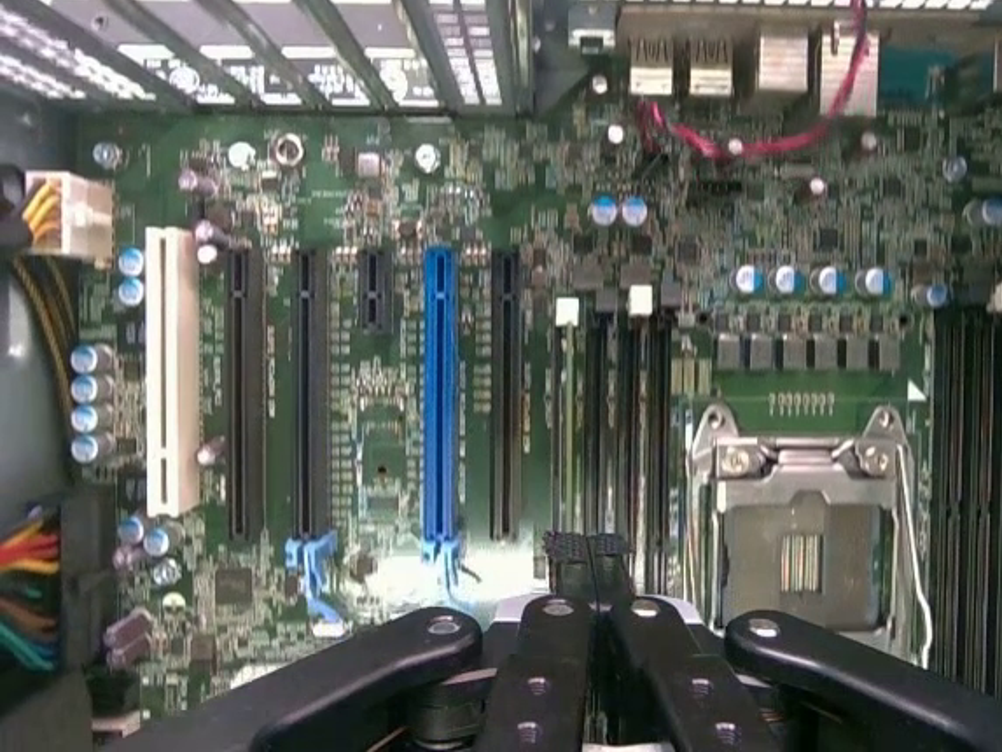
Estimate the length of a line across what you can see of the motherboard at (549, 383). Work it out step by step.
Actual size ~ 27.3 cm
Edges: (109, 415), (945, 355)
Size in pixels = sqrt((945 - 109)**2 + (415 - 355)**2) = 838 px
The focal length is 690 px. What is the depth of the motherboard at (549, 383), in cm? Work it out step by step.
Depth = focal length * actual size / size in pixels = 690 * 27.3 / 838 = 22.5 cm
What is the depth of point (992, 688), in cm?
22.7
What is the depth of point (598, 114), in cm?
22.2
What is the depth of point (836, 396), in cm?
22.7
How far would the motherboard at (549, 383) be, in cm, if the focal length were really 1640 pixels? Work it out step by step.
Depth = focal length * actual size / size in pixels = 1640 * 27.3 / 838 = 53.4 cm
